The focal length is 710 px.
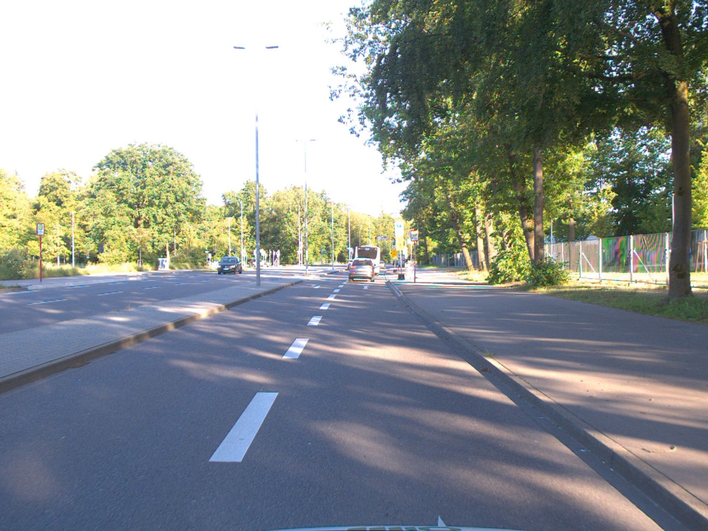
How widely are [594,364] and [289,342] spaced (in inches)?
229

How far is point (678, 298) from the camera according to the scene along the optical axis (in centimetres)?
1714

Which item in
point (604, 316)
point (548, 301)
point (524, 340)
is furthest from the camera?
point (548, 301)

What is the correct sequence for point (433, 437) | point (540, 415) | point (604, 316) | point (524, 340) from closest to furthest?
1. point (433, 437)
2. point (540, 415)
3. point (524, 340)
4. point (604, 316)

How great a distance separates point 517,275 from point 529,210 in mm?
5134

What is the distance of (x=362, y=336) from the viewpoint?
14464 mm

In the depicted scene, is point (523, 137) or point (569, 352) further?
point (523, 137)

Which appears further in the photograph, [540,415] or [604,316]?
[604,316]

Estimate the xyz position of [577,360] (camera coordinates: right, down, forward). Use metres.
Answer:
(3.10, 1.26, 9.87)

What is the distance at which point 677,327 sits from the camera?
521 inches

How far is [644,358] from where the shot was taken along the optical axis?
9810 millimetres

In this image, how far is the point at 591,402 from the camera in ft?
23.5

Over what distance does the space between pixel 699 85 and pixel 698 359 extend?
12363mm

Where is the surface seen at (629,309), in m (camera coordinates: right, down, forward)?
(6.78, 1.02, 17.46)

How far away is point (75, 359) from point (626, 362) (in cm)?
763

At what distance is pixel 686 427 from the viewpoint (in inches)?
236

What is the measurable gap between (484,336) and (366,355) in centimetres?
284

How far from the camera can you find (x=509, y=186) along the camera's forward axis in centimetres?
3171

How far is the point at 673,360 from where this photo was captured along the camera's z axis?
29.8 feet

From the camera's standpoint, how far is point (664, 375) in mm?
8411

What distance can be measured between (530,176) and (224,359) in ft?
78.5

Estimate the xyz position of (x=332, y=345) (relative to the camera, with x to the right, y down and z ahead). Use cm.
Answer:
(-40, 138, 1294)

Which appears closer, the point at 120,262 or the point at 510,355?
the point at 510,355
